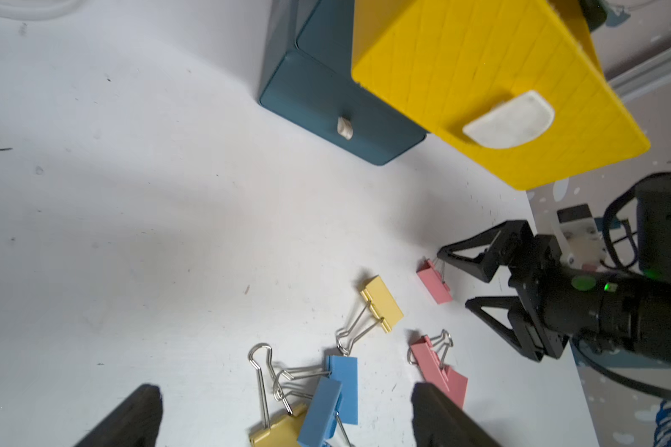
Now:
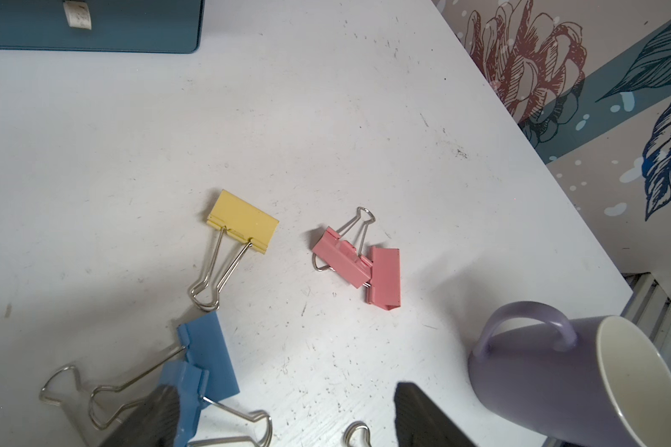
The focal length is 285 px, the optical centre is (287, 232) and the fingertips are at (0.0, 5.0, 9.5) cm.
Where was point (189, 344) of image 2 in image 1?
[332, 371]
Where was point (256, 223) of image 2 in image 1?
[389, 308]
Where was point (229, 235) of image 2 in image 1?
[370, 307]
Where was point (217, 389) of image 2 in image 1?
[344, 414]
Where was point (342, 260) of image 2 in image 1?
[433, 365]
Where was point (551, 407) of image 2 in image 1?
out of view
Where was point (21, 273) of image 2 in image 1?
[258, 269]
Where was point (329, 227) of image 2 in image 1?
[426, 335]
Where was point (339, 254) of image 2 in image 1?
[430, 360]
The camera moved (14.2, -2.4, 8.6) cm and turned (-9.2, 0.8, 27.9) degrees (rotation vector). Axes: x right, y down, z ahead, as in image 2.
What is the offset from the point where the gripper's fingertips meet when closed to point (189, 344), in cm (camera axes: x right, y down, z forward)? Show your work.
Same point in image 1: (332, 371)
Lens distortion: small
Without the rotation = (332, 371) rotated by (9.2, -0.8, -27.9) degrees = (372, 286)
Shift in x = 372 - 189 = 183 px
Pixels from centre = 372 - 287 = 85 px
Depth = (focal length * move right - pixels from centre * move ahead) / shift = (285 * 14.2 - 85 * 8.6) / 183 = (4047 - 731) / 183 = 3316 / 183 = 18.1 cm
Right of the camera ~ -6.2 cm
Down from the camera ~ 6.6 cm
From the fingertips = (right, down, depth) - fingertips = (-6.2, 6.6, 18.1) - (0.0, 5.0, 9.5) = (-6.2, 1.6, 8.6) cm
Between the fingers? no
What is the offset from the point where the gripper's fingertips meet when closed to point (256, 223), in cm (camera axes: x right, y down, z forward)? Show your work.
Same point in image 1: (389, 308)
Lens distortion: small
Without the rotation = (389, 308) rotated by (9.2, -0.8, -27.9) degrees = (396, 208)
Shift in x = 396 - 256 = 140 px
Pixels from centre = 396 - 287 = 109 px
Depth = (focal length * move right - pixels from centre * move ahead) / shift = (285 * 14.2 - 109 * 8.6) / 140 = (4047 - 937.4) / 140 = 3109.6 / 140 = 22.2 cm
Right of the camera = (x - centre x) * depth / focal length = (256 - 287) * 22.2 / 285 = -2.4 cm
Down from the camera = (y - centre y) * depth / focal length = (223 - 232) * 22.2 / 285 = -0.7 cm
From the fingertips = (right, down, depth) - fingertips = (-2.4, -0.7, 22.2) - (0.0, 5.0, 9.5) = (-2.4, -5.7, 12.7) cm
Between the fingers? no
